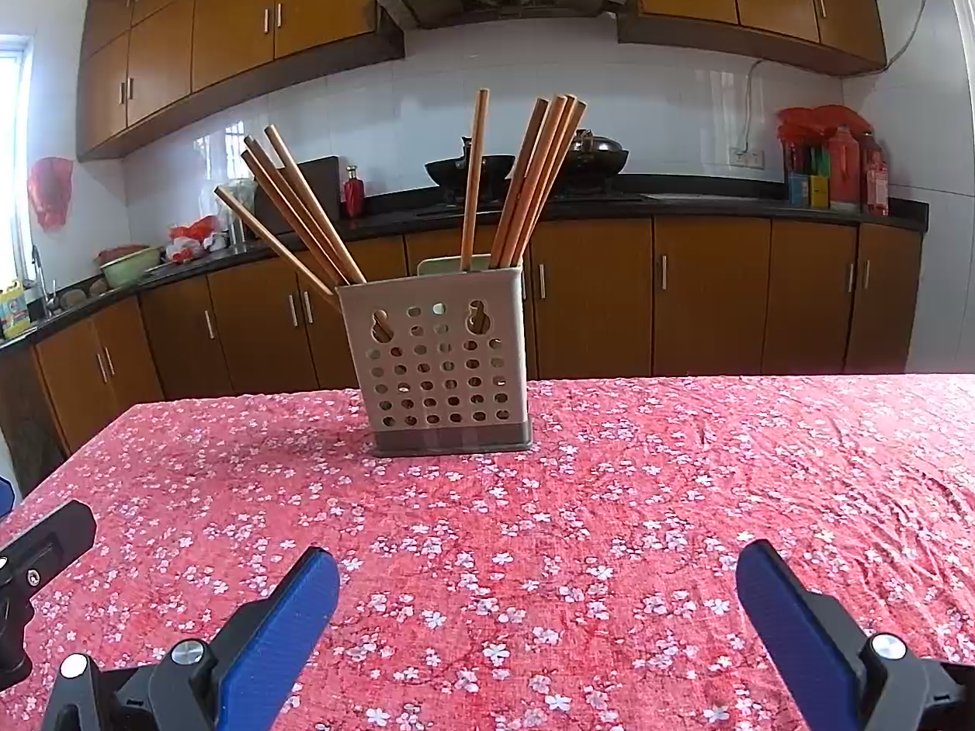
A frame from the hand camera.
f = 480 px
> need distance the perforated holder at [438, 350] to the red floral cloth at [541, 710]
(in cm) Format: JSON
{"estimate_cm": 24.7}
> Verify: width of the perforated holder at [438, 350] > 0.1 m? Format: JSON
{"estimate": true}
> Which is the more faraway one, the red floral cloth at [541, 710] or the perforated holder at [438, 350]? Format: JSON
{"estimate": "perforated holder"}
